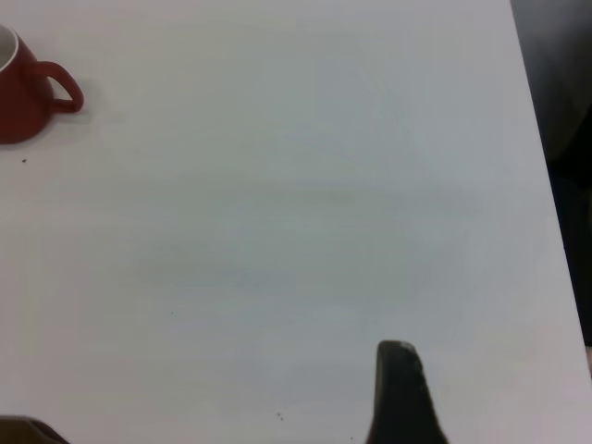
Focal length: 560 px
If I'm looking through this camera, how far away is pixel (409, 335)?
Answer:
The camera is 47.4 centimetres from pixel (409, 335).
What's the depth to pixel (457, 387)?
Answer:
It's 45.4 centimetres away.
distance camera pixel (472, 85)
Answer:
Its depth is about 60.7 centimetres.
At what distance from the camera does pixel (255, 203) appear?
Answer:
53.5 centimetres, roughly.
